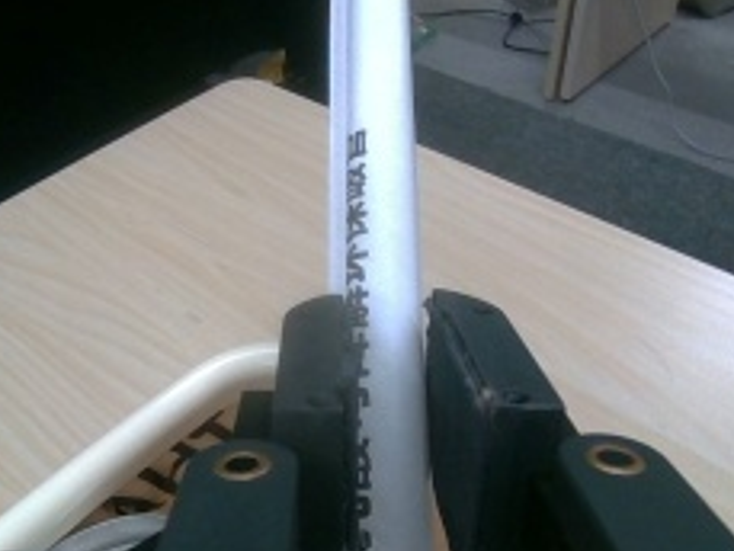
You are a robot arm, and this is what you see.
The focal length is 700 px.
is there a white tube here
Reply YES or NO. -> YES
